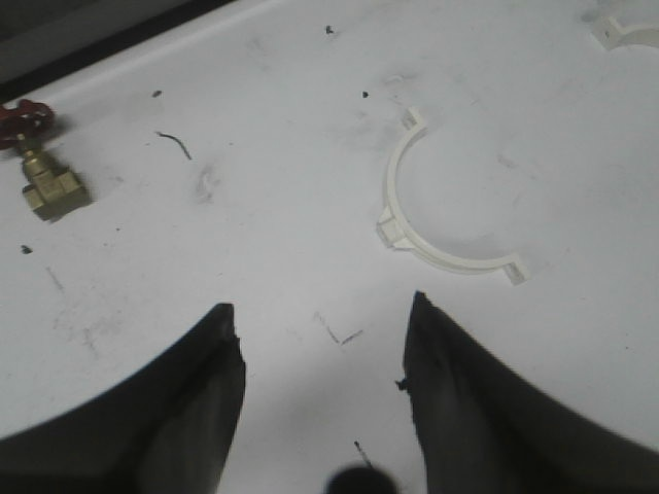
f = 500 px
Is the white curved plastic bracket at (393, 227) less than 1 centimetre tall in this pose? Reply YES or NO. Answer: NO.
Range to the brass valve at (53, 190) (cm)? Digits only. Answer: 34.3
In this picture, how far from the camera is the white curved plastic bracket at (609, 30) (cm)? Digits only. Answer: 43.7
